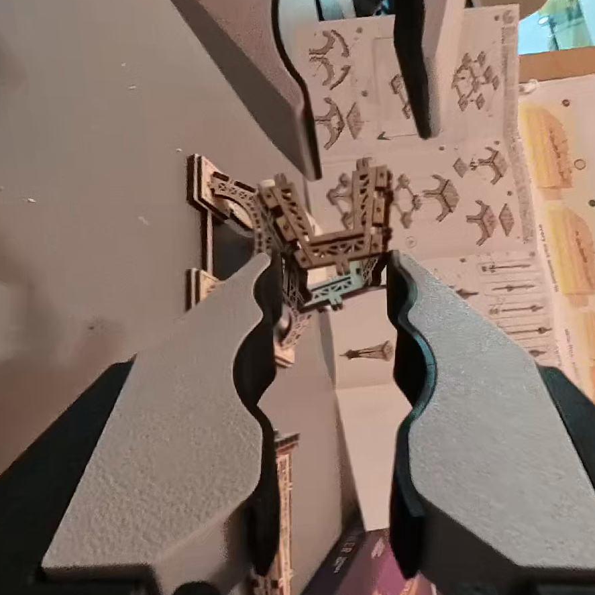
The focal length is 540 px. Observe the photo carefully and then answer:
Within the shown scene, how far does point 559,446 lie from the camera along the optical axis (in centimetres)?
7.5

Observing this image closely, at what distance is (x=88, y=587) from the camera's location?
6.2 centimetres

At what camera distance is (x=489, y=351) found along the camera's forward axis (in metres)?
0.09

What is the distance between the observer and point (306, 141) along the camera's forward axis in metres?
0.14

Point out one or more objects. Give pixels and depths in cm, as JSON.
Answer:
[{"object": "lattice arch", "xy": [329, 251], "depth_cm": 14.4}]

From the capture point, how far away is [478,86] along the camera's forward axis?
1.256ft

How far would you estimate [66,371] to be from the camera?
16.4 cm

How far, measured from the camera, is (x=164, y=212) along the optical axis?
227mm
